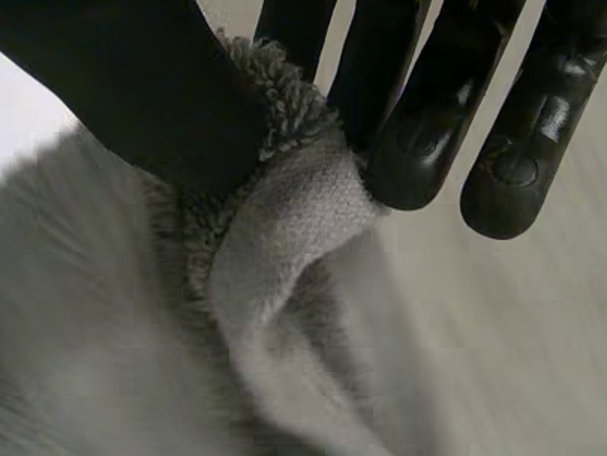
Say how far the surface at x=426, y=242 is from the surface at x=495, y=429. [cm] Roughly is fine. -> About 20 centimetres
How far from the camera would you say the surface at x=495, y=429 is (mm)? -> About 593 millimetres
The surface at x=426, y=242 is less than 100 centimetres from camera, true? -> Yes
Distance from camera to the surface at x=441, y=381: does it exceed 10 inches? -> Yes
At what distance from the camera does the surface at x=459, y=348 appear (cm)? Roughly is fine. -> About 60 centimetres
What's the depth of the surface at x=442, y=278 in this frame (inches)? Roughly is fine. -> About 23 inches
